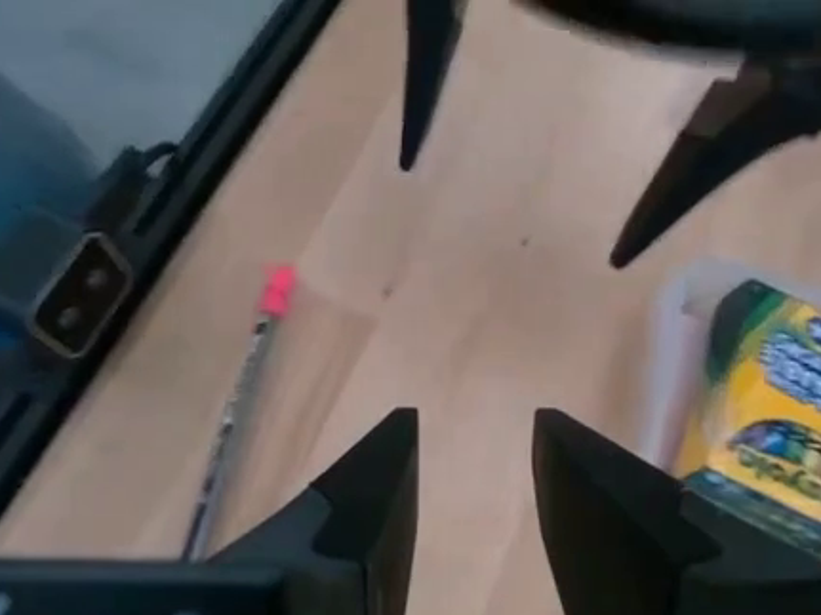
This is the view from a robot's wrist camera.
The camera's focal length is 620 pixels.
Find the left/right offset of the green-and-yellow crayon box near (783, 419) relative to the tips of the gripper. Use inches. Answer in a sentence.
Lining my fingers up with the green-and-yellow crayon box near (783, 419) takes a sideways move of 5.5 inches to the right.

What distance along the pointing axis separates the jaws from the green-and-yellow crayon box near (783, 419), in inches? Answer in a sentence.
To be level with the green-and-yellow crayon box near (783, 419), the gripper must still advance 5.1 inches.

